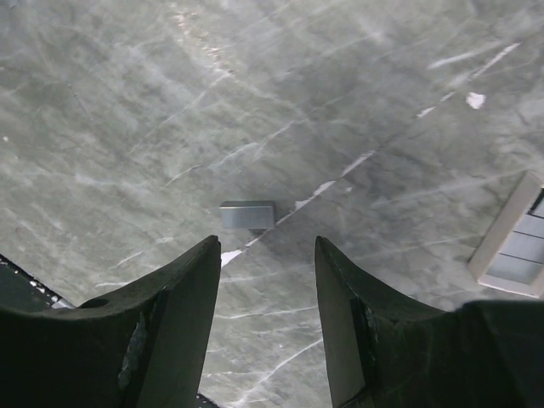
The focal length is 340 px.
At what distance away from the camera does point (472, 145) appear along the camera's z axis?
5.45 inches

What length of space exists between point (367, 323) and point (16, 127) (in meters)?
0.188

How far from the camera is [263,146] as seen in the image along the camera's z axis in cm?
15.1

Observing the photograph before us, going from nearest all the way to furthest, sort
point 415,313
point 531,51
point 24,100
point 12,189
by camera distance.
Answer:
point 415,313 → point 531,51 → point 24,100 → point 12,189

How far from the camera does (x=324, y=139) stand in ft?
0.478

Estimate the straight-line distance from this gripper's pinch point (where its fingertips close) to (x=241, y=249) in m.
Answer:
0.036

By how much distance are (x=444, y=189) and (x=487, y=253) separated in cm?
4.1

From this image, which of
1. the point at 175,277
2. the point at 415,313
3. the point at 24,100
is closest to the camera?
the point at 415,313

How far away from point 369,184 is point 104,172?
131 mm

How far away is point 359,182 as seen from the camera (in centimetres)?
15.3

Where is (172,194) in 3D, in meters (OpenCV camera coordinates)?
(-0.054, -0.004, 0.170)

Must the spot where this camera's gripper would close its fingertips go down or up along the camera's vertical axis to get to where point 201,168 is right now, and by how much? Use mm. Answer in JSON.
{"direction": "up", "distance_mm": 34}

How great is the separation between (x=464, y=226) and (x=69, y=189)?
0.202 m

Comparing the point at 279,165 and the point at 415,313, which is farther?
the point at 279,165

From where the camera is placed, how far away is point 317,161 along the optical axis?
0.151m

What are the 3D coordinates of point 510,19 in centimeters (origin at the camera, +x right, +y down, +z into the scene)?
(8.1, -6.4, 11.6)

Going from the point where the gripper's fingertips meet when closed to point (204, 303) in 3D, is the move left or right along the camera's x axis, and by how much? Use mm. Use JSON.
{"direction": "left", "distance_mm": 21}

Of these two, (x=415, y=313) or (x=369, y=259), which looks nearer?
(x=415, y=313)

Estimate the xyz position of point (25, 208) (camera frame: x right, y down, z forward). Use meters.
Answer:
(-0.143, 0.004, 0.188)

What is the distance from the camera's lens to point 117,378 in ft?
0.202

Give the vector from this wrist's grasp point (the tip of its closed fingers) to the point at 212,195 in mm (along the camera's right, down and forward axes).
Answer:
(-27, -22, 18)

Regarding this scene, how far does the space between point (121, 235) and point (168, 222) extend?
3.3 centimetres

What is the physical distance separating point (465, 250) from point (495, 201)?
2.9 centimetres

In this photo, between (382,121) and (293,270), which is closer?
(382,121)

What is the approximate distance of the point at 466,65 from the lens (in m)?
0.124

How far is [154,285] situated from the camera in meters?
0.090

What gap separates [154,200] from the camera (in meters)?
0.173
